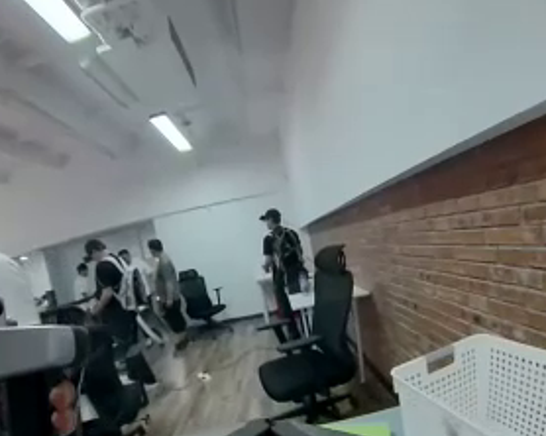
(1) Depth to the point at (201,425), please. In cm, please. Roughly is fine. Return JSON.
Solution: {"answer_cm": 180}
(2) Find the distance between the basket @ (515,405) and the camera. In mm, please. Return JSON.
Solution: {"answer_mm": 413}
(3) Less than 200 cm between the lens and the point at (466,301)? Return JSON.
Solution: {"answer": true}
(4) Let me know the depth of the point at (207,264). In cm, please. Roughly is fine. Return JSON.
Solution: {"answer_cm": 472}
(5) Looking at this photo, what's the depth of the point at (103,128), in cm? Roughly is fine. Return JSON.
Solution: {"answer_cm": 407}
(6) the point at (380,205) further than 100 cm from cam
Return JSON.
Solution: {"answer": true}
